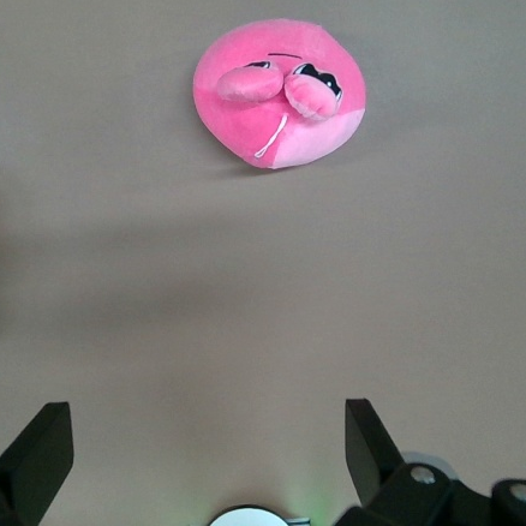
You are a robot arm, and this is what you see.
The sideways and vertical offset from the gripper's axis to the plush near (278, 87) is 4.7 cm to the right and 16.5 cm up.
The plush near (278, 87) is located 31.6 cm from the end effector's fingertips.
